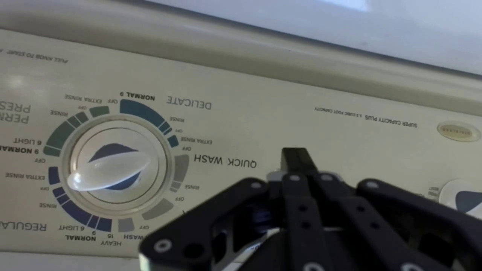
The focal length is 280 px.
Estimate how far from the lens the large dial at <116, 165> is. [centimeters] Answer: 16.5 cm
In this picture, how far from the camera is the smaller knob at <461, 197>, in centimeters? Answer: 23.9 cm
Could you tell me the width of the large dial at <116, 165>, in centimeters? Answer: 8.9 cm
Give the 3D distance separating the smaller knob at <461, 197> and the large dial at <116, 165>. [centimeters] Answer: 27.7 cm
